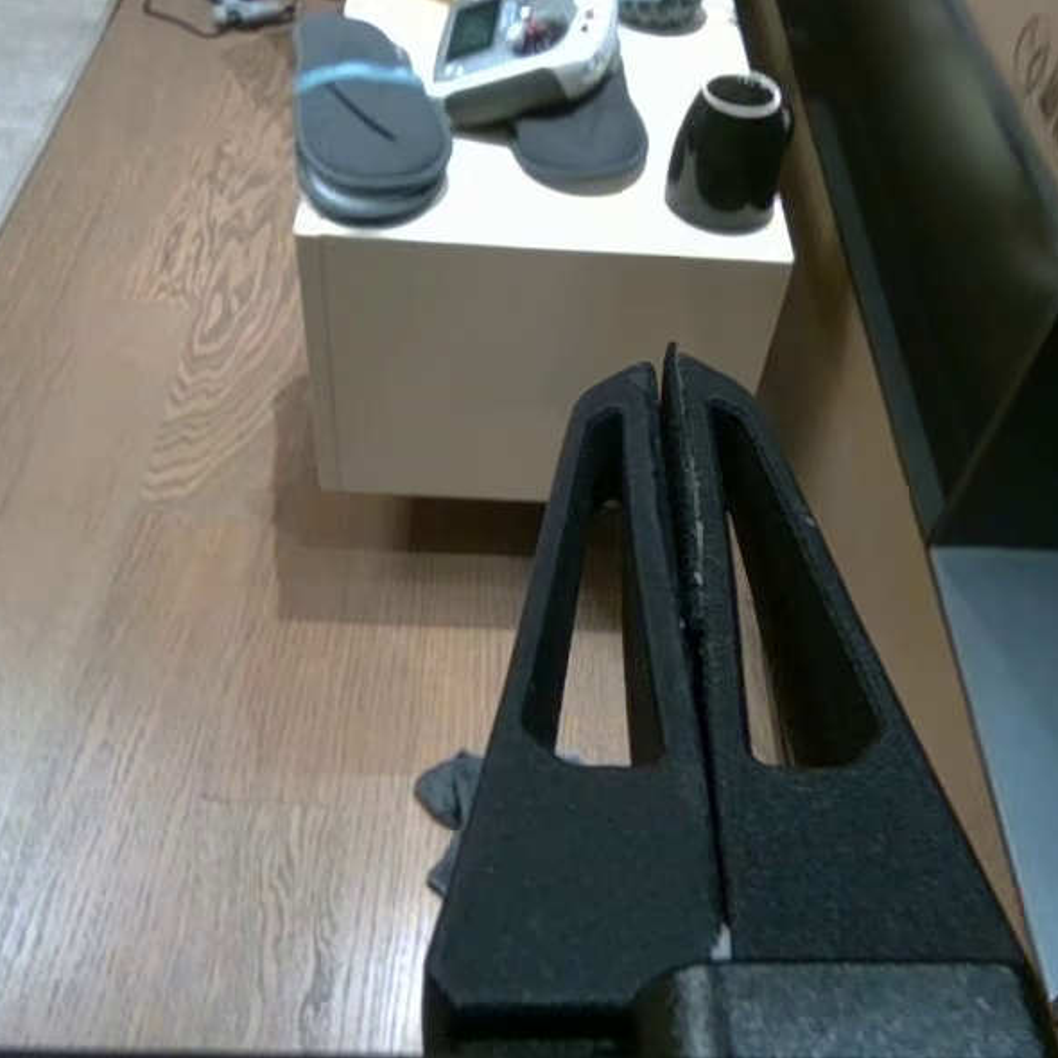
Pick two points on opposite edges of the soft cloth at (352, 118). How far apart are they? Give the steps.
Physical size ≈ 11.2 cm
Edges: (296, 120), (443, 117)
Size in the image = √((443 - 296)² + (120 - 117)²) = 147 px
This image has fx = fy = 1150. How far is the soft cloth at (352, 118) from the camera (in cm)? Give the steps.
Distance = focal length × physical size / size in the image = 1150 × 11.2 / 147 = 87.6 cm
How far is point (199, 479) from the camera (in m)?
1.180
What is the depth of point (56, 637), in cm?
104.2
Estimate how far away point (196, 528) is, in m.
1.141
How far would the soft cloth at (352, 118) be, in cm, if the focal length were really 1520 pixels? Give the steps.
Distance = focal length × physical size / size in the image = 1520 × 11.2 / 147 = 115.8 cm
